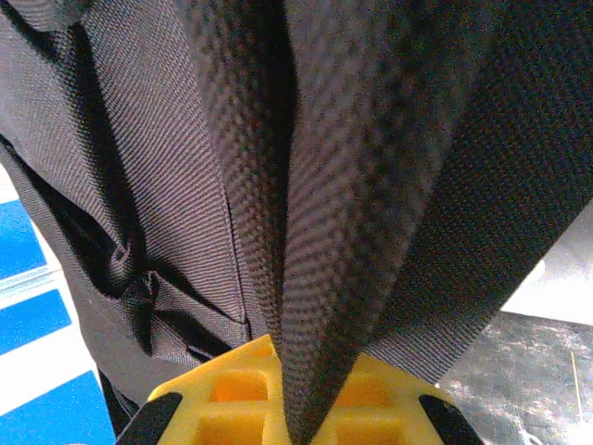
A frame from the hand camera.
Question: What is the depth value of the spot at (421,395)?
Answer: 0.064 metres.

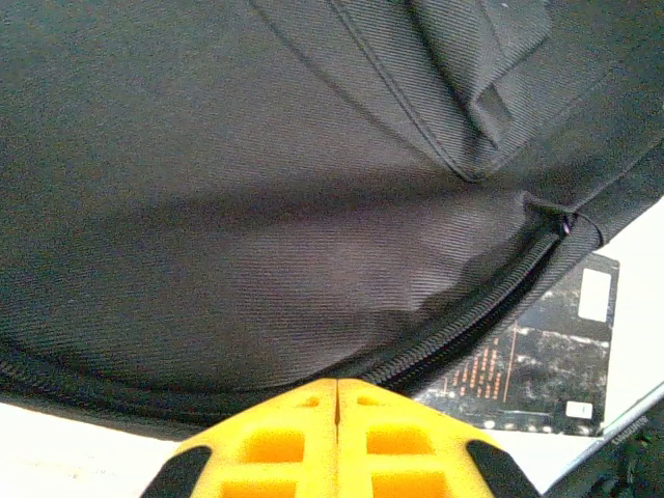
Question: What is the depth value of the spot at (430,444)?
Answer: 0.067 metres.

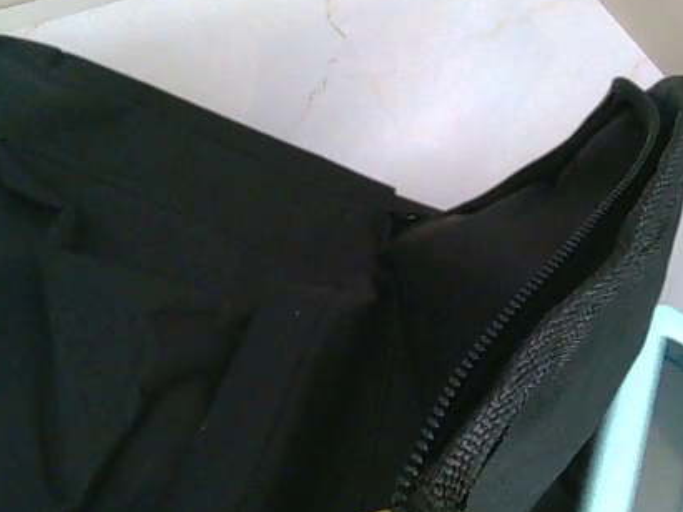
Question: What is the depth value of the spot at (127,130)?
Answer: 0.410 metres.

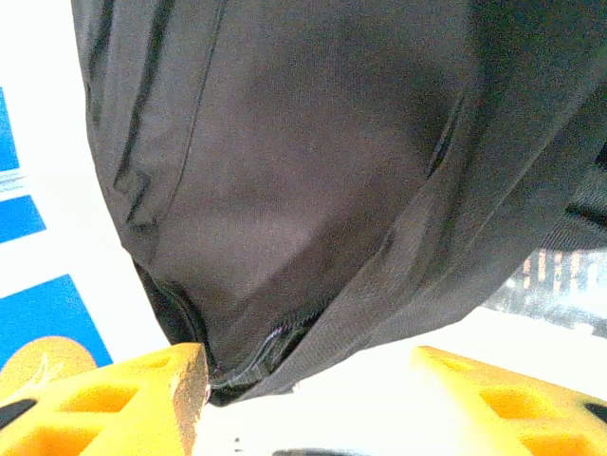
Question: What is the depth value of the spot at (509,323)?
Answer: 0.242 metres.

